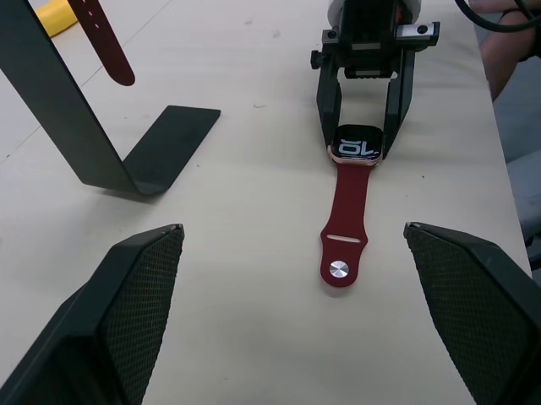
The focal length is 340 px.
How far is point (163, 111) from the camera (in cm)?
33.8
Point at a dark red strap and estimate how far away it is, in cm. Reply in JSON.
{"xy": [347, 221], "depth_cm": 22.3}
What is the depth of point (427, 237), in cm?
9.1
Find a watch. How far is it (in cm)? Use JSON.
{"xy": [356, 151], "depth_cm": 24.7}
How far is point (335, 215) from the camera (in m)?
0.226
